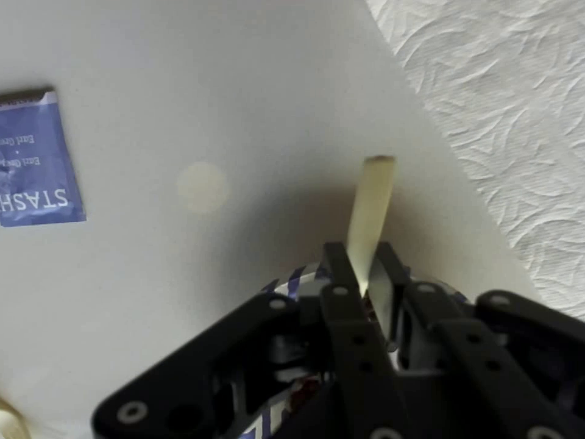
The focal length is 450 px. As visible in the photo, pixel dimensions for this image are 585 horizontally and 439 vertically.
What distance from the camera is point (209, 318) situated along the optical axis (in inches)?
10.89

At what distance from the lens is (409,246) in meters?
0.240

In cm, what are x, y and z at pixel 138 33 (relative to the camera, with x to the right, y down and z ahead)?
(-8.3, -9.9, 23.8)

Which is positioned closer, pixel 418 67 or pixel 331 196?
pixel 418 67

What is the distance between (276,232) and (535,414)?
0.186m

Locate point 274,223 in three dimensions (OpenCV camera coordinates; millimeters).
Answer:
(-10, 2, 252)

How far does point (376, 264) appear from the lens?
0.161 meters

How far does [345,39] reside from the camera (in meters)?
0.219

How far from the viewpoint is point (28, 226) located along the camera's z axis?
0.933ft

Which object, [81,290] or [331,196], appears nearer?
[331,196]

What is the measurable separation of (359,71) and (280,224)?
9.1 centimetres

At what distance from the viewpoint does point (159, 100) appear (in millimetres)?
245

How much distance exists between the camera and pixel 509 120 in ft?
0.702

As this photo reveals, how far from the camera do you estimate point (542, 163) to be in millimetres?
216

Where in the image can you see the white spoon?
(373, 201)

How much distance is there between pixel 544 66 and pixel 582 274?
10.2cm

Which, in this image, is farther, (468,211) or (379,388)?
(468,211)

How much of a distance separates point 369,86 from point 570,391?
0.160 metres
